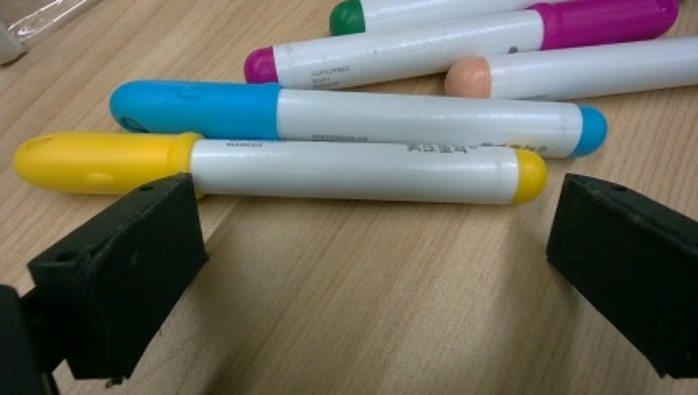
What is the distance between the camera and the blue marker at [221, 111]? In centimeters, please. Its depth is about 9.5 cm.
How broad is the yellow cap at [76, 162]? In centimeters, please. 1.5 cm, roughly.
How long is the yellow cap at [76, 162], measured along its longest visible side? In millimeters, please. About 44 mm, I think.
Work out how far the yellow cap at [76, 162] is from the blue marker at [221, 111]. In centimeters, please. It comes to 3.7 cm.
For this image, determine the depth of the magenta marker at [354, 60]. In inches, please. The magenta marker at [354, 60] sits about 4.1 in away.
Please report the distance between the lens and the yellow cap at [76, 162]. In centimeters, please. Somewhere near 8.8 cm.
